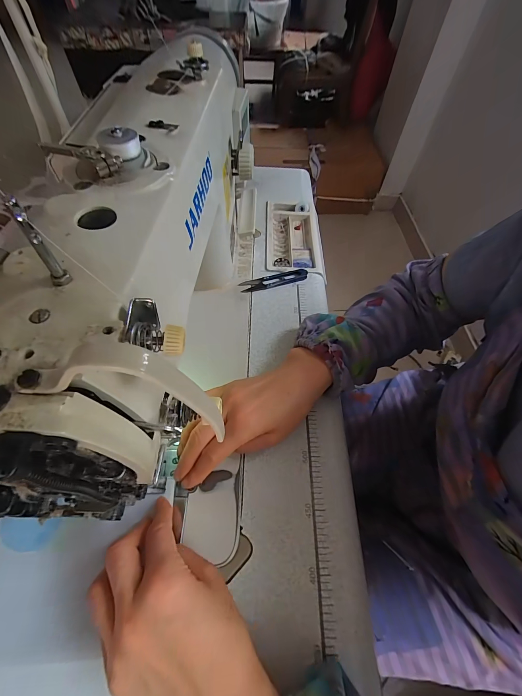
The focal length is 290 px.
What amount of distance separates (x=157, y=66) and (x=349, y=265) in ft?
6.21

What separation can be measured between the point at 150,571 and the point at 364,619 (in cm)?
18.6

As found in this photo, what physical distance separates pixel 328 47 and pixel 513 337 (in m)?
2.24

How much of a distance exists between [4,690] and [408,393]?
1.853ft

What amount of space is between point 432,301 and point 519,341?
0.12 m

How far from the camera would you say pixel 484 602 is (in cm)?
34.9

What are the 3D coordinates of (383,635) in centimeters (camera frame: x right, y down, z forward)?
(15.3, 35.9, 36.7)

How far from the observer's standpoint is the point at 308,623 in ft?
0.79

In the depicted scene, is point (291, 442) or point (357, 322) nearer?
point (291, 442)

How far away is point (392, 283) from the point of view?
391mm

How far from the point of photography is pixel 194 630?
7.50 inches

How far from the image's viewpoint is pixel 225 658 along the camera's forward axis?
18.9 centimetres

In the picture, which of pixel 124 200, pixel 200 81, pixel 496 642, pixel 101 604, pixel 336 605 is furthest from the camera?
pixel 496 642

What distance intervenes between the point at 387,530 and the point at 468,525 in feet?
0.70

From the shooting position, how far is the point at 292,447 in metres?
0.32

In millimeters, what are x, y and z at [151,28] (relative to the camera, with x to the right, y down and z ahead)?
(-420, -1227, 1126)

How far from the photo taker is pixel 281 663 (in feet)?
0.74

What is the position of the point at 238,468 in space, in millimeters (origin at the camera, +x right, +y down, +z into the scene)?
(-23, 124, 303)

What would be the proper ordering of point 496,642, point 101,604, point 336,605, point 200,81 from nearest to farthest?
point 101,604, point 336,605, point 200,81, point 496,642

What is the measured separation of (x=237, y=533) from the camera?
0.27 m

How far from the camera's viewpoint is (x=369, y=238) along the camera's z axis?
6.436ft

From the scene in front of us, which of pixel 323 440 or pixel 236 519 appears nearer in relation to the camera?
pixel 236 519

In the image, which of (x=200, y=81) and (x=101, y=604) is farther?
(x=200, y=81)
